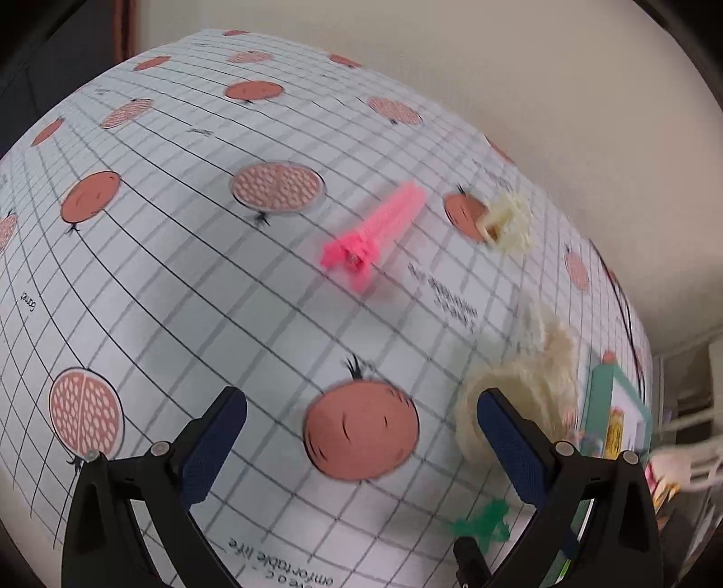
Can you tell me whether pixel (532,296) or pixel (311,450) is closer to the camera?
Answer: Pixel (311,450).
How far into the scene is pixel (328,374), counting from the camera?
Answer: 156 millimetres.
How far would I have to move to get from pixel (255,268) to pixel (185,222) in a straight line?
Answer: 67 millimetres.
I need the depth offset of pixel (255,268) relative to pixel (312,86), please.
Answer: -100 millimetres.
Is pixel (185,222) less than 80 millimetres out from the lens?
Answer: No.
